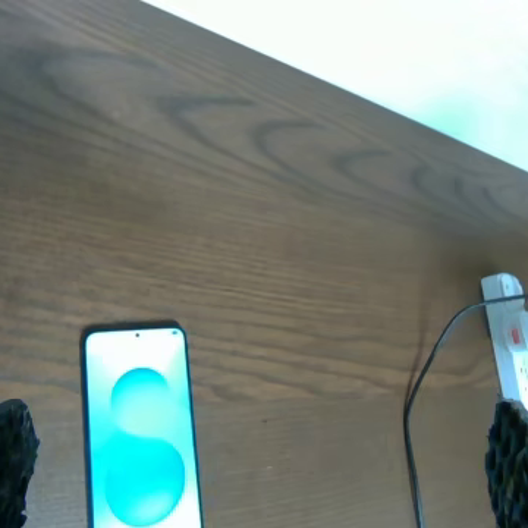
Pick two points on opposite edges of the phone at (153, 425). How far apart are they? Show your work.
True size ≈ 7.4 cm
Edges: (85, 429), (193, 423)
Size in the image = √((193 − 85)² + (429 − 423)²) = 108 px
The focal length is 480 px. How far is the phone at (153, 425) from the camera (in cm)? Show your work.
Depth = focal length × true size ÷ size in the image = 480 × 7.4 ÷ 108 = 32.9 cm
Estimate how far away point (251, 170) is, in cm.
45.1
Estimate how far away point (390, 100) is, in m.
0.60
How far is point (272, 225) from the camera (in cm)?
44.8
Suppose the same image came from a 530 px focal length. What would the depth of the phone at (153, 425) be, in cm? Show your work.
Depth = focal length × true size ÷ size in the image = 530 × 7.4 ÷ 108 = 36.3 cm
